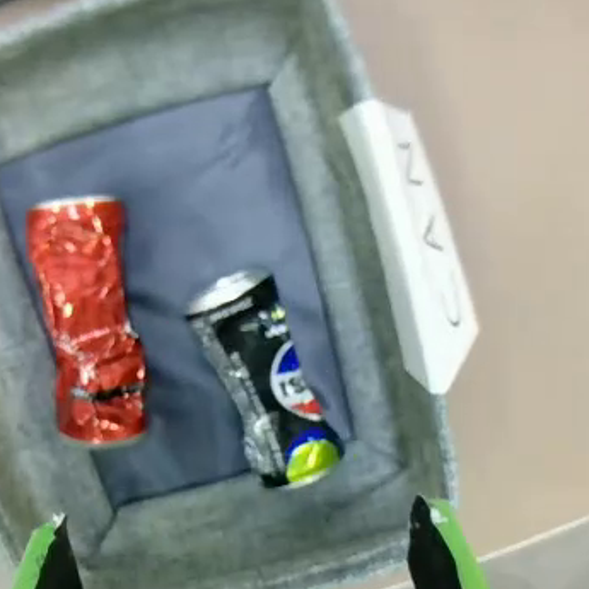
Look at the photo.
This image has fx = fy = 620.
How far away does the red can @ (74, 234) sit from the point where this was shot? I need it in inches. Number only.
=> 10.8
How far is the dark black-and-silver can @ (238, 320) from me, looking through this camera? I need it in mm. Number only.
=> 303
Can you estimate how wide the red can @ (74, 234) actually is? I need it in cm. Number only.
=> 4.0
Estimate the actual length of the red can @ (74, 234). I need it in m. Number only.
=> 0.123
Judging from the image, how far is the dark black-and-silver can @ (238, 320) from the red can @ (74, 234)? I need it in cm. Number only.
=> 8.9
